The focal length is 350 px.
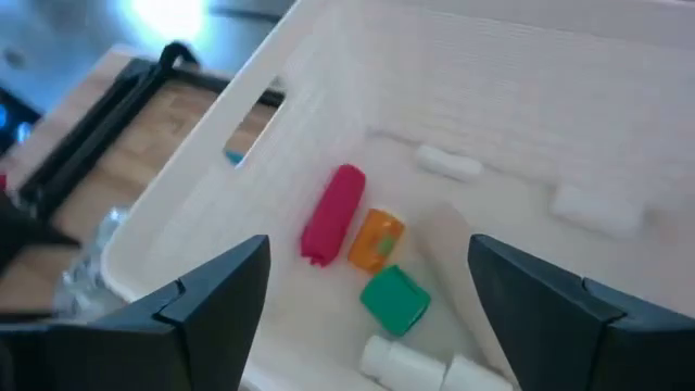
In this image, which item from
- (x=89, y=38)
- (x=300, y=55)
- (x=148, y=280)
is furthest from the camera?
(x=89, y=38)

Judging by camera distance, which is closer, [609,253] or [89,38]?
[609,253]

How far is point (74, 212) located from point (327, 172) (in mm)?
407

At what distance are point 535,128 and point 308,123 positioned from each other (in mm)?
215

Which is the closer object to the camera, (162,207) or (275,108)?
(162,207)

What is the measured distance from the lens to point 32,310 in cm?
44.7

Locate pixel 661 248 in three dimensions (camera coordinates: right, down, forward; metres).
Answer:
(0.295, 0.049, 0.327)

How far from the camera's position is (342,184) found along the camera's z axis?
398mm

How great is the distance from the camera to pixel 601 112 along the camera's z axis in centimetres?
28.6

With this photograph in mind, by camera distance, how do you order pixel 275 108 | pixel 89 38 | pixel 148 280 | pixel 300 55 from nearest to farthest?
pixel 148 280, pixel 300 55, pixel 275 108, pixel 89 38

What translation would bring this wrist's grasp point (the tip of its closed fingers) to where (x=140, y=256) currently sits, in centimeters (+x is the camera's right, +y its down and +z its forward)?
(-14.3, 2.1, 11.7)

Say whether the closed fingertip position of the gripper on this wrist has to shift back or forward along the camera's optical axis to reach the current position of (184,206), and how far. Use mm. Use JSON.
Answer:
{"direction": "forward", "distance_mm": 138}

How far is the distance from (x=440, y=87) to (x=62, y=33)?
128.47 inches

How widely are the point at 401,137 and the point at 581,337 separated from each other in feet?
1.249

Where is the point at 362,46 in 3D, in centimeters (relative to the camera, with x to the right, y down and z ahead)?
(1.5, -14.5, 34.4)

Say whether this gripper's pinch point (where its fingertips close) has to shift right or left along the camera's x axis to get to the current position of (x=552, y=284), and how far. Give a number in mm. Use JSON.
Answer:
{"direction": "right", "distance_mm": 32}

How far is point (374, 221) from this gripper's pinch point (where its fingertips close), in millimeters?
277

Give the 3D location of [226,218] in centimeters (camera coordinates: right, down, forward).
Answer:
(-9.7, 1.9, 28.6)

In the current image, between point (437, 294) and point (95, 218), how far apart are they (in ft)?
1.591

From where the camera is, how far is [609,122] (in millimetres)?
289

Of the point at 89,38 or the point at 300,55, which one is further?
the point at 89,38

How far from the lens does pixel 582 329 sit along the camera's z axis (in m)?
0.064

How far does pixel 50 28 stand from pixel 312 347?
3410 mm

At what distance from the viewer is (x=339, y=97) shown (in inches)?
14.70

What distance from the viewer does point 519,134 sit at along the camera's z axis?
34.5 cm

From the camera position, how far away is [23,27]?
2679 millimetres

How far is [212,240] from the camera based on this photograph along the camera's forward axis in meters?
0.280
